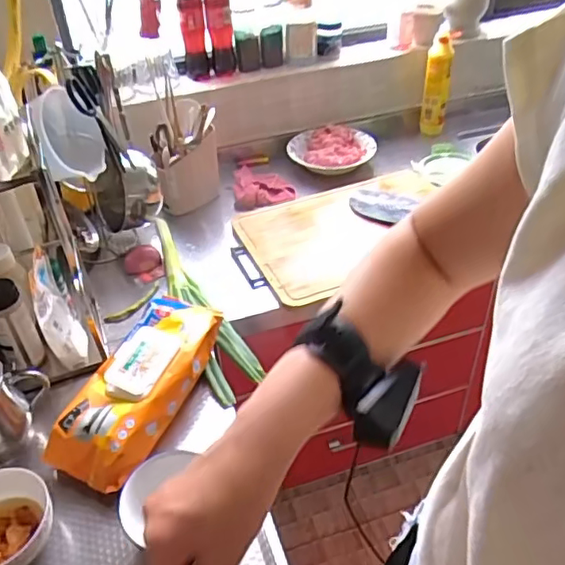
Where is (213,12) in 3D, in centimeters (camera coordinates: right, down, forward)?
(-16.7, -65.7, 136.9)

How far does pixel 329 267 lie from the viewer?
105.5 centimetres

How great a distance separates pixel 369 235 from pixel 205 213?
1.180 ft

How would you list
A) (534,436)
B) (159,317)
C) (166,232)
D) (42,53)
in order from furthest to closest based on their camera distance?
(166,232), (42,53), (159,317), (534,436)

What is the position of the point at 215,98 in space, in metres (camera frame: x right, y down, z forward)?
(-0.155, -0.425, 1.308)

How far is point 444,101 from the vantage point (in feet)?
4.874

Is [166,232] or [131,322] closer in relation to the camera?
[131,322]

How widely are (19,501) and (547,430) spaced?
672 mm

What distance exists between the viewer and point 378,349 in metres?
0.439

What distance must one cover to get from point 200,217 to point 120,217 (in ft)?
0.625

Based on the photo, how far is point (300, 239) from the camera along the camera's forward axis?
3.739ft

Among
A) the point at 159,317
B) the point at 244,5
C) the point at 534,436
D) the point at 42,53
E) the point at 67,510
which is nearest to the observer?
the point at 534,436

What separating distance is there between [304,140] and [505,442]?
4.124 ft

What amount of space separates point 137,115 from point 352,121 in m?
0.553

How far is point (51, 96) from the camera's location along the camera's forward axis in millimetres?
906

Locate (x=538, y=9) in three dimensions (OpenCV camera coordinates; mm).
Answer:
(701, -751, 1585)

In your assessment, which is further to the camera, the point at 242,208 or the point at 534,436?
the point at 242,208

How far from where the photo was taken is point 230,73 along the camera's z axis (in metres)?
1.444

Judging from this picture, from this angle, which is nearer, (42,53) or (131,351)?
(131,351)

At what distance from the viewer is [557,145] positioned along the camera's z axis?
0.267 meters

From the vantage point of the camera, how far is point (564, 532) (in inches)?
9.61

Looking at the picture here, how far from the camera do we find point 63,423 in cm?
74.5

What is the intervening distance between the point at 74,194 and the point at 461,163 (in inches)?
34.38
